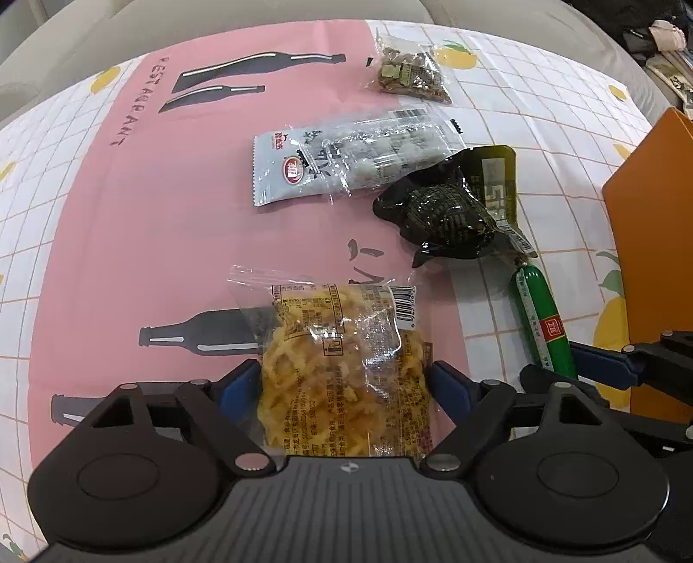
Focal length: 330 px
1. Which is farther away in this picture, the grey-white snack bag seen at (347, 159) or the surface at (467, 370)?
The grey-white snack bag seen at (347, 159) is more distant.
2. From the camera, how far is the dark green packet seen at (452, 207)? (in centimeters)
Estimated at 16.9 cm.
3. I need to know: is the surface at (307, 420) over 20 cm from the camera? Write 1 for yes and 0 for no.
0
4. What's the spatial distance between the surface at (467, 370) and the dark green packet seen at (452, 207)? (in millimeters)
That's roughly 89 mm.
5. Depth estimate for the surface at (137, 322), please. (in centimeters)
I'd estimate 16.4 cm.
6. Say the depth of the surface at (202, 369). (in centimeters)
15.7 cm.
